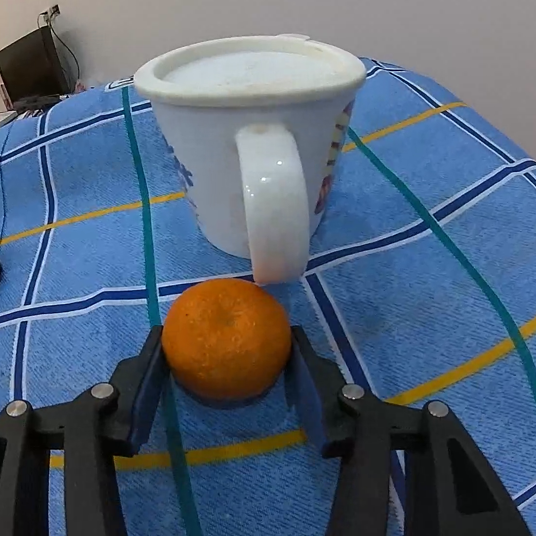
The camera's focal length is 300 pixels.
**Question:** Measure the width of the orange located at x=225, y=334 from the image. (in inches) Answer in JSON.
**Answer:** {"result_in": 1.8}

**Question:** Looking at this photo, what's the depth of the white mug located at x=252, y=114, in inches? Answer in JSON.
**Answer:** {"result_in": 3.4}

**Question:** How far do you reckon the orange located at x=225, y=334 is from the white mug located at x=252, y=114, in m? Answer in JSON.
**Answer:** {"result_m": 0.070}

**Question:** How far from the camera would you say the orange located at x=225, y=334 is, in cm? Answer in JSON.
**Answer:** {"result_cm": 9.3}

